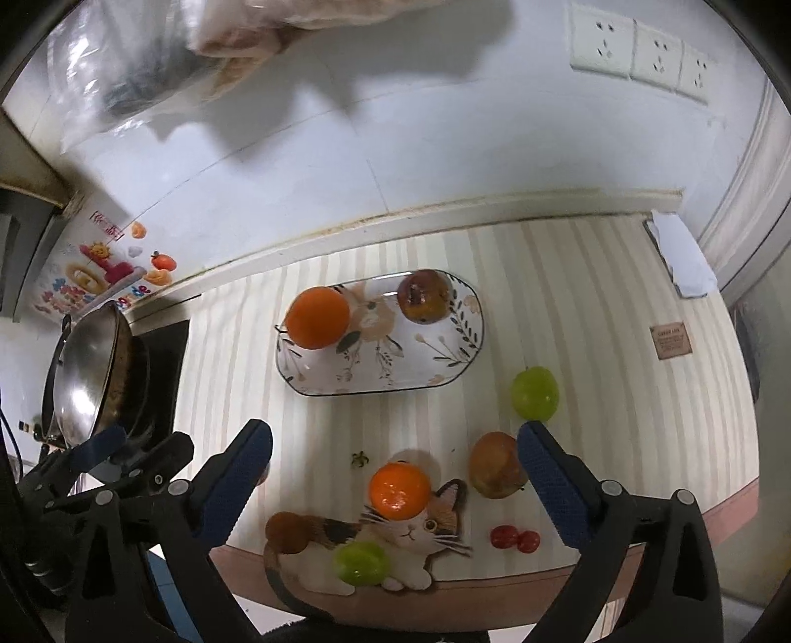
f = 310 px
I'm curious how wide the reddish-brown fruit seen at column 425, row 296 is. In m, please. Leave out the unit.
0.062
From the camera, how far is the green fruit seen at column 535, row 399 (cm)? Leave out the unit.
28.4
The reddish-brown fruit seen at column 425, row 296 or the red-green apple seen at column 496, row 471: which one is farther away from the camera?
reddish-brown fruit
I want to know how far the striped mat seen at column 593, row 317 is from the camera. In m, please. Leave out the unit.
0.337
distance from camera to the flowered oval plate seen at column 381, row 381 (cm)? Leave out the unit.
36.1
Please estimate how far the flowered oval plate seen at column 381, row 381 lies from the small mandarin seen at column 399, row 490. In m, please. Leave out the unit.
0.131
